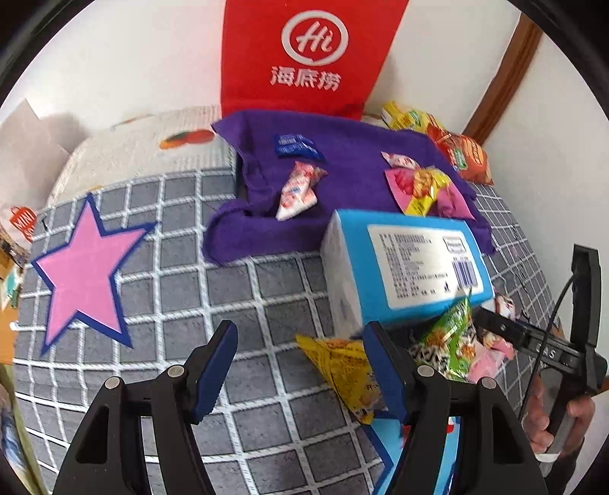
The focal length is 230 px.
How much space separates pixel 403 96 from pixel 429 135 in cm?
14.9

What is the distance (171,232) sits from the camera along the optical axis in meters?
0.19

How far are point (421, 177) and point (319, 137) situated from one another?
0.15 metres

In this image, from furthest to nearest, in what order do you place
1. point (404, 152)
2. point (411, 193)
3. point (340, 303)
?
point (404, 152), point (411, 193), point (340, 303)

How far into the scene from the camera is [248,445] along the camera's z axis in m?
0.12

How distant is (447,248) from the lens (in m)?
0.17

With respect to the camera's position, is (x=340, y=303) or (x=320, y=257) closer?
(x=340, y=303)

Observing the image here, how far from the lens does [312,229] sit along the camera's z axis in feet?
0.61

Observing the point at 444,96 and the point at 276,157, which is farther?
the point at 444,96

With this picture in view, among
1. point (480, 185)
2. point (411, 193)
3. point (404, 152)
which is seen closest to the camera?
point (411, 193)

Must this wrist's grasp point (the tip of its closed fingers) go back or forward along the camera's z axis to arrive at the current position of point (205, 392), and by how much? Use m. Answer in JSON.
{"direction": "back", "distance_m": 0.062}

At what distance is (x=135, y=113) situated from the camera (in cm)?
27.9

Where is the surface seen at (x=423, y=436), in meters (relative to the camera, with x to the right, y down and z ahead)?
(0.034, 0.047, 0.044)

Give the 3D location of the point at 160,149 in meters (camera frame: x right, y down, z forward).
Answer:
(-0.192, -0.157, 0.250)

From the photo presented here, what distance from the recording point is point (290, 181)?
21.3 cm

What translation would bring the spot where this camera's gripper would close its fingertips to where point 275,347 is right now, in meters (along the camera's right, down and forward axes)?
(-0.018, 0.027, 0.036)

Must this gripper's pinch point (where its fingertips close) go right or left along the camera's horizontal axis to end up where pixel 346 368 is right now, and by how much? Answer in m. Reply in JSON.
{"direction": "right", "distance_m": 0.029}

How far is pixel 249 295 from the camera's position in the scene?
7.19 inches

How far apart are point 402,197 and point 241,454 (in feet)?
0.98

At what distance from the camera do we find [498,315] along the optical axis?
159mm

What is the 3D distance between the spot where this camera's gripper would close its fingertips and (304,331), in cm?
5.0

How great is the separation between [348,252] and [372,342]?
6.9 centimetres

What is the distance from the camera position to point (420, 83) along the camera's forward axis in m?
0.36

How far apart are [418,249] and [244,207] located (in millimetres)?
137

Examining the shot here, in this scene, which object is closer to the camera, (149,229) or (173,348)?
(173,348)

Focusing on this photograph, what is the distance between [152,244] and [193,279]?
58 mm

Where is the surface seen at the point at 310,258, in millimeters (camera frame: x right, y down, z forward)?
(10, -5, 209)
